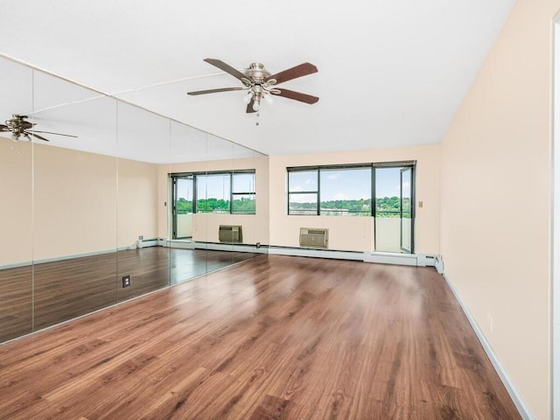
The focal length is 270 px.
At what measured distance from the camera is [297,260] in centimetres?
664

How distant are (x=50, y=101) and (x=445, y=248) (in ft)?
20.2

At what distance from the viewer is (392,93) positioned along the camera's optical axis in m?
3.25

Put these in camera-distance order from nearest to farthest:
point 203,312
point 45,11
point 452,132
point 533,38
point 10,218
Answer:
point 533,38 → point 45,11 → point 10,218 → point 203,312 → point 452,132

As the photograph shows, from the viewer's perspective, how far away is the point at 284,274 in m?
5.23

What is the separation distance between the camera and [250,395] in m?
1.83

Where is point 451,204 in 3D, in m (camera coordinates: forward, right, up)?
(4.27, 2.75, 0.09)

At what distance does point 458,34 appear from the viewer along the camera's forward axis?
7.07ft

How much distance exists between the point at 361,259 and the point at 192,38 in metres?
5.69

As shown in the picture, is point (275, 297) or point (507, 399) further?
point (275, 297)

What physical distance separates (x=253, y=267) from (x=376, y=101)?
398 centimetres

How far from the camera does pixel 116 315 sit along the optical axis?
10.4 feet

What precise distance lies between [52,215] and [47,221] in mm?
77

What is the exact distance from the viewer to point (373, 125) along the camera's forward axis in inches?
180

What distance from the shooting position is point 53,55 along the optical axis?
248cm

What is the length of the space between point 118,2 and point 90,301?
3.11m

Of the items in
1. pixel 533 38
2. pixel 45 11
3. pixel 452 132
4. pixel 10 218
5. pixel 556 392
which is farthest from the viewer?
pixel 452 132

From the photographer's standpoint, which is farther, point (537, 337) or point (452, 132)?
point (452, 132)

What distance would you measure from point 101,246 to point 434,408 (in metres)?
3.68

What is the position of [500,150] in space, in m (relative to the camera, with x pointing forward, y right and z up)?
(2.11, 1.74, 0.47)

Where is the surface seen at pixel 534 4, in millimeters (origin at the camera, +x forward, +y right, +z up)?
(1586, 1507, 1217)

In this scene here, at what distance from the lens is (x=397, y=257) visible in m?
6.14

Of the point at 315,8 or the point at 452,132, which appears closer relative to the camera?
the point at 315,8
